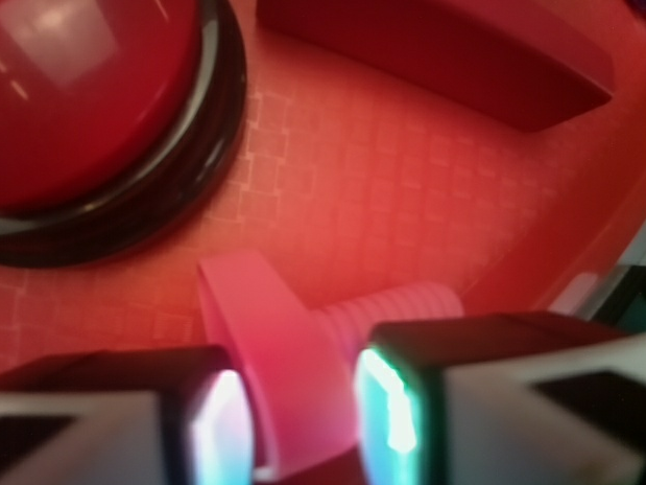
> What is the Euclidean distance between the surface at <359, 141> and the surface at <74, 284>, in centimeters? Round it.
8 centimeters
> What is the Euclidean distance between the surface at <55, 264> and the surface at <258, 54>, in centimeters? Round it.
7 centimeters
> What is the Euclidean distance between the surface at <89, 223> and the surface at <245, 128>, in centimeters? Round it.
4 centimeters
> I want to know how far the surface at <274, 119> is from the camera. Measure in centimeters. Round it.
9 centimeters
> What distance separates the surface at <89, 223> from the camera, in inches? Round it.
2 inches
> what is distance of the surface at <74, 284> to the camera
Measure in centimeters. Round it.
7 centimeters
